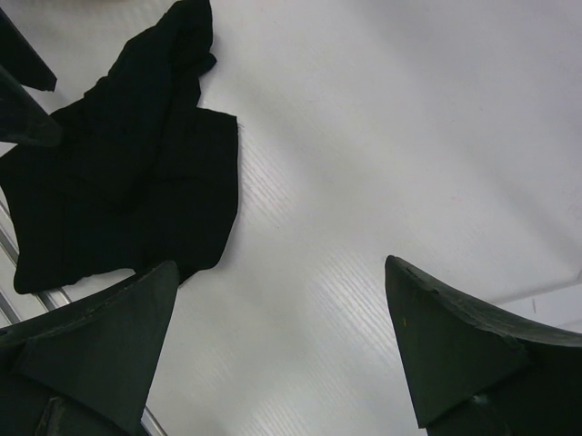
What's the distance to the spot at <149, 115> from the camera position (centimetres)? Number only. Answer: 30.4
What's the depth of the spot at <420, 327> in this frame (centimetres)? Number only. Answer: 10.9
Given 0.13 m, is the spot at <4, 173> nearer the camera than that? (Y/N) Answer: N
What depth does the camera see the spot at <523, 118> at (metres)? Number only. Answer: 0.355
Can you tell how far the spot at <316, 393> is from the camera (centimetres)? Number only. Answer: 30.2
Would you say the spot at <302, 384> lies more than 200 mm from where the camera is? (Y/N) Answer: Y
